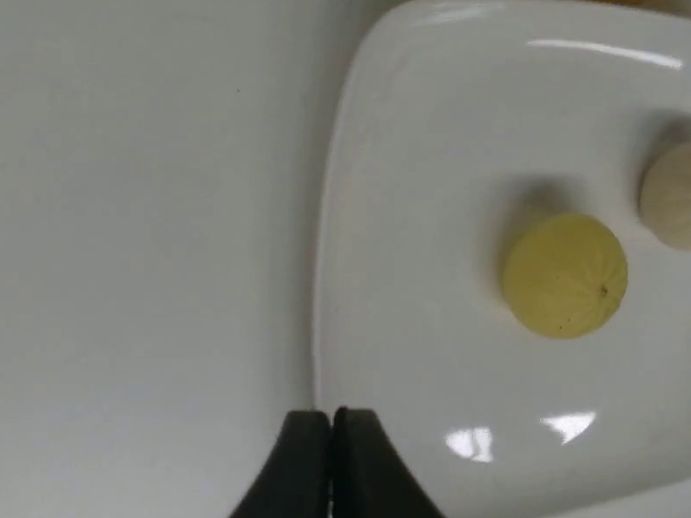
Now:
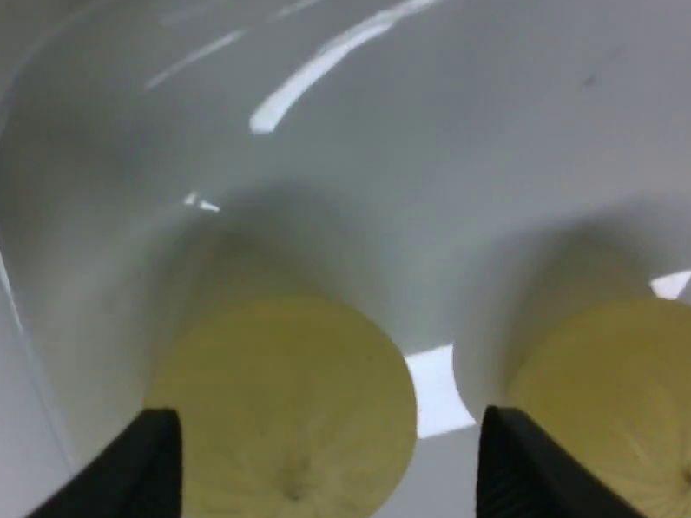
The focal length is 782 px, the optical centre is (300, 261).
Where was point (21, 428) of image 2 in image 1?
[265, 199]
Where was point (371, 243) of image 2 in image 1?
[462, 146]
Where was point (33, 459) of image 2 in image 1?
[263, 222]
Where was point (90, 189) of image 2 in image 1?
[355, 70]
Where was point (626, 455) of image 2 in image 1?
[574, 268]
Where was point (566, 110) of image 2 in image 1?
[555, 108]
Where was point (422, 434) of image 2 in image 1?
[454, 270]
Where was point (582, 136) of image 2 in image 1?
[558, 124]
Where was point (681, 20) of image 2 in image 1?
[607, 81]
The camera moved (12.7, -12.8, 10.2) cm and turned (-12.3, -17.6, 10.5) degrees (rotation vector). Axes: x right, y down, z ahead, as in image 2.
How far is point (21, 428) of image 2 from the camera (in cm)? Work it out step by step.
Same point in image 1: (265, 199)
Lens distortion: small
With the camera's turn undone = (265, 199) rotated by (12.3, 17.6, -10.5) degrees = (485, 4)
Parallax in x = 485 − 21 = 464 px
Pixels from centre = 485 − 300 = 185 px
Depth = (focal length × move right − pixels from centre × move ahead) ÷ parallax = (782 × 12.7 − 185 × 10.2) ÷ 464 = (9931.4 − 1887) ÷ 464 = 8044.4 ÷ 464 = 17.3 cm
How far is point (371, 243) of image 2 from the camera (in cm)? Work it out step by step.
Same point in image 1: (462, 146)
Lens distortion: small
With the camera's turn undone = (462, 146) rotated by (12.3, 17.6, -10.5) degrees = (712, -119)
Parallax in y = -119 − 243 = -362 px
Pixels from centre = -119 − 261 = -380 px
Depth = (focal length × move down − pixels from centre × move ahead) ÷ parallax = (782 × (-12.8) − (-380) × 10.2) ÷ (-362) = (-10009.6 − (-3876)) ÷ (-362) = -6133.6 ÷ (-362) = 16.9 cm
